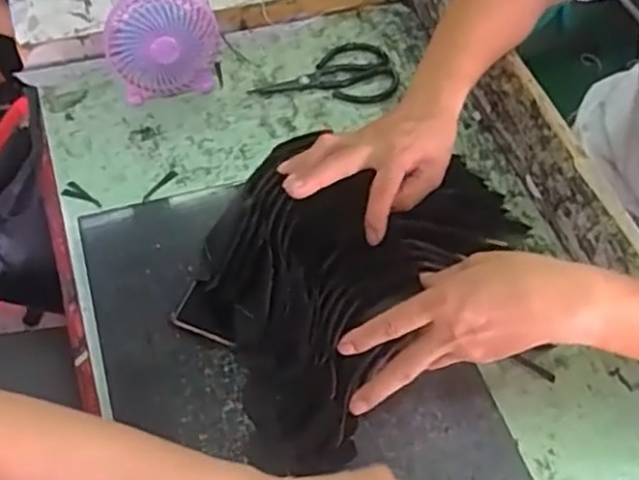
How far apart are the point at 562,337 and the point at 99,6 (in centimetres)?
71.4

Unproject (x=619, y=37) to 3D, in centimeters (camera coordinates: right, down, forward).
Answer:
(81.5, -55.0, 193.7)

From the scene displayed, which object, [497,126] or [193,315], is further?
[497,126]

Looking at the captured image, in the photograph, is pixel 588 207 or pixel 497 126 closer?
pixel 588 207

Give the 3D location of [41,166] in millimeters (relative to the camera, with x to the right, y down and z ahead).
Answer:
(-337, -87, 826)

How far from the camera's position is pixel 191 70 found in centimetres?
86.1

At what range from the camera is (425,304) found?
54.2 centimetres

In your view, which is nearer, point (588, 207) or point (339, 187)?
point (339, 187)

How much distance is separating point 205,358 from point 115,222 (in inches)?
7.83

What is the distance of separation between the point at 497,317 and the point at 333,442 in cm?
16.9

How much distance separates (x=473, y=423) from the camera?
2.061ft

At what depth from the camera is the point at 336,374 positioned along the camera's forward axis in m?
0.593

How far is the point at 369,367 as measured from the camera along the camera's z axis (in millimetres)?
575

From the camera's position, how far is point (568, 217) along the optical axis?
75.3 cm

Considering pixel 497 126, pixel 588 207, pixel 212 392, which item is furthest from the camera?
pixel 497 126

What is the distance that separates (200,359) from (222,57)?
1.469 ft

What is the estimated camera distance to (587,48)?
197.7cm

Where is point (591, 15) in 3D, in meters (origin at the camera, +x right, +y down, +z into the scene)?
(0.729, -0.601, 1.913)

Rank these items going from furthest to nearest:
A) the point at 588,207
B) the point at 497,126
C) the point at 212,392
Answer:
the point at 497,126 → the point at 588,207 → the point at 212,392

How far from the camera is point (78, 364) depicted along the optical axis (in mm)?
687

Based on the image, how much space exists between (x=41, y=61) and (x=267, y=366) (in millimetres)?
549

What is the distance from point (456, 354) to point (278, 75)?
1.613 feet

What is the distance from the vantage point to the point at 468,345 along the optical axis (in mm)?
545
